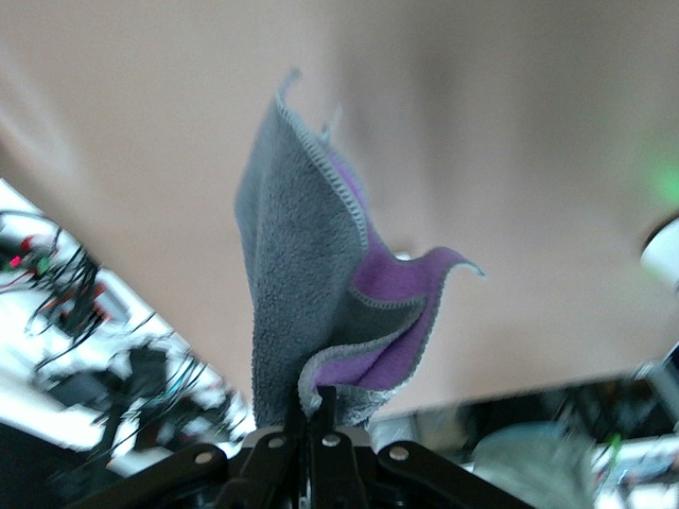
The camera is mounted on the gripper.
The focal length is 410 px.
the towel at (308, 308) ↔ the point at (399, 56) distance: 39.4 centimetres
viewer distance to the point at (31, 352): 86.9 centimetres
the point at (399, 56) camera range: 46.0 centimetres
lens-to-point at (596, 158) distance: 59.0 centimetres
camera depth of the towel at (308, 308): 16.2 centimetres
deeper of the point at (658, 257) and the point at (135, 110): The point at (658, 257)
